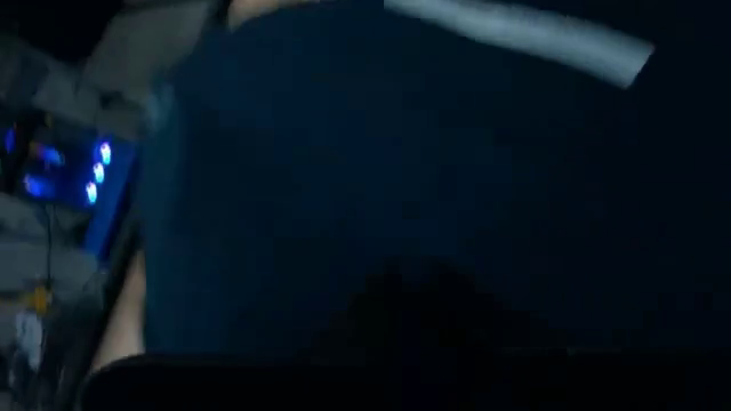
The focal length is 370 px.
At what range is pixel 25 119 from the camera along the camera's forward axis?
1.989 metres

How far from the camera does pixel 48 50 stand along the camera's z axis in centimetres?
275.1
